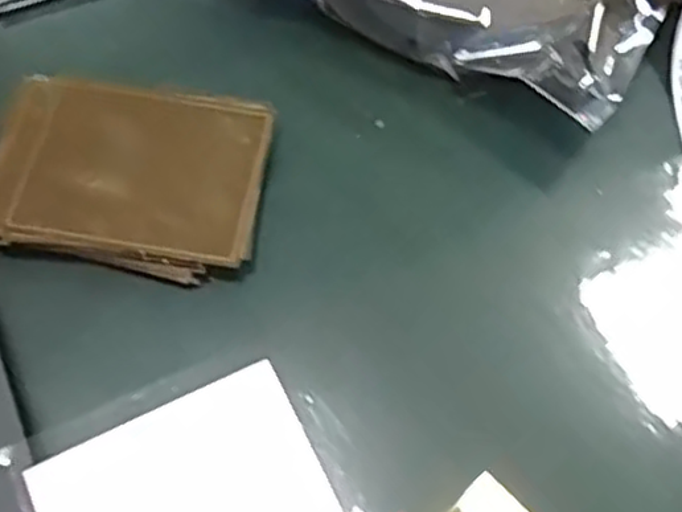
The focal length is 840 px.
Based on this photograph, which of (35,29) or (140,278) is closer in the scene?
(140,278)

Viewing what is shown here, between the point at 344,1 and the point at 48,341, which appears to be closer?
the point at 48,341

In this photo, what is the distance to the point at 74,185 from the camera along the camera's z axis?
366 millimetres

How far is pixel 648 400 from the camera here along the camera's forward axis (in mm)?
362

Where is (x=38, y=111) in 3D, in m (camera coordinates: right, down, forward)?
(-0.133, -0.064, 0.381)

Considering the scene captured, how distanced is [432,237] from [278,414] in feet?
0.34

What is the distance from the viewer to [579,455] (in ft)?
1.18

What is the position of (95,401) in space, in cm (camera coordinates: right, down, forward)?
(-9.6, 5.7, 33.9)

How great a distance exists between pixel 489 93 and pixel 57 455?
25.0 cm

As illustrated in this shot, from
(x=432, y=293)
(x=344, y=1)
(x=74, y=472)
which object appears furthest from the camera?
(x=344, y=1)

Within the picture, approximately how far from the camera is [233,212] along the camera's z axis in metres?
0.36

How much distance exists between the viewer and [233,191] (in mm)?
364

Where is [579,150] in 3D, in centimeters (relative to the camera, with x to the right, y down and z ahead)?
(11.1, -4.9, 38.4)

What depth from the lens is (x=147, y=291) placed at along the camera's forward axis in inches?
14.22

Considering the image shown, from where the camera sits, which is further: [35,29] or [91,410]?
[35,29]

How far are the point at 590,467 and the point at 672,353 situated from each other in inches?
2.50

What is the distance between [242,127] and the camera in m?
0.38

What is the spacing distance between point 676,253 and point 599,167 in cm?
5.3

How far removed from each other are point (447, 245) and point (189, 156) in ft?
0.39

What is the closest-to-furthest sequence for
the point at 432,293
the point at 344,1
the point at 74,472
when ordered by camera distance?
the point at 74,472
the point at 432,293
the point at 344,1

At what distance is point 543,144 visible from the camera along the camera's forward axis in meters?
0.39

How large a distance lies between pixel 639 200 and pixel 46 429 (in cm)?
27.2

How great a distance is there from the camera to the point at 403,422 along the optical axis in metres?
0.36
